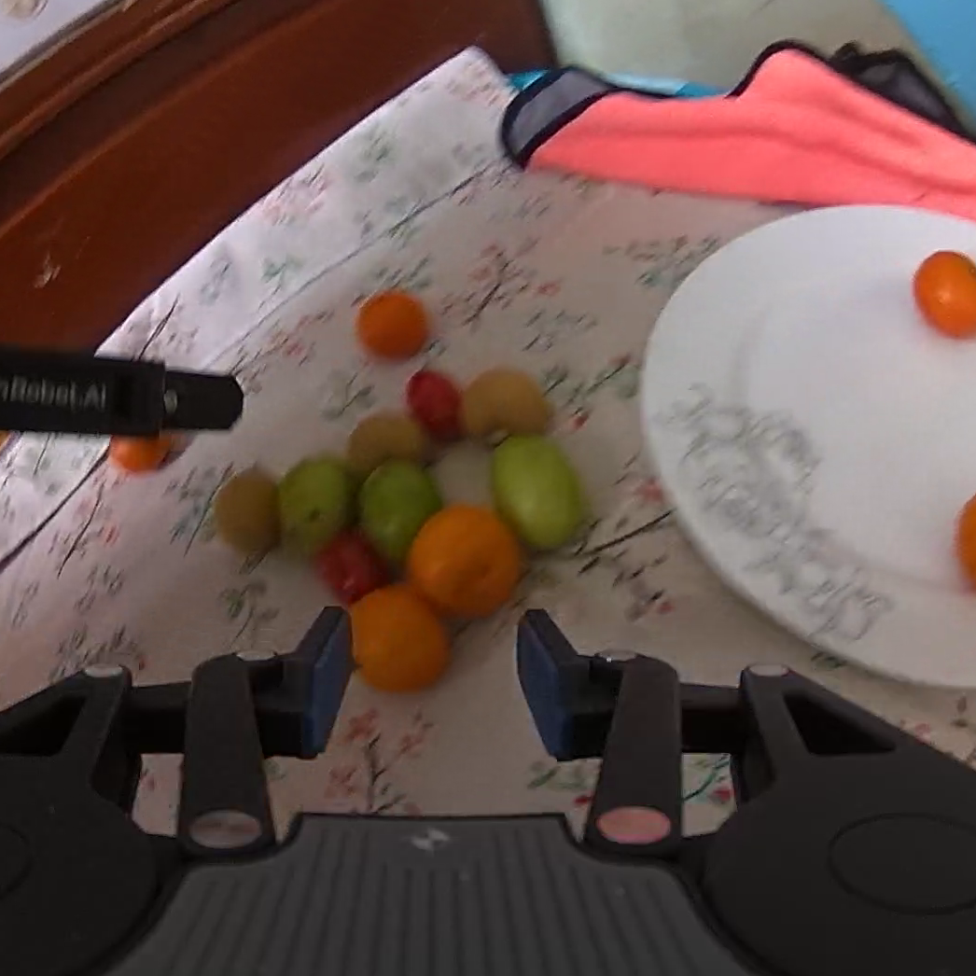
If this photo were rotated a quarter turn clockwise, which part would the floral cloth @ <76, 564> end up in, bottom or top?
top
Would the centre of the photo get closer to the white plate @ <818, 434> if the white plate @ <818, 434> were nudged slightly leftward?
yes
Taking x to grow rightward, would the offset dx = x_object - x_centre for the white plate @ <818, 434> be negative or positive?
positive
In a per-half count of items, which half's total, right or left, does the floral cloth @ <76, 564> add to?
left
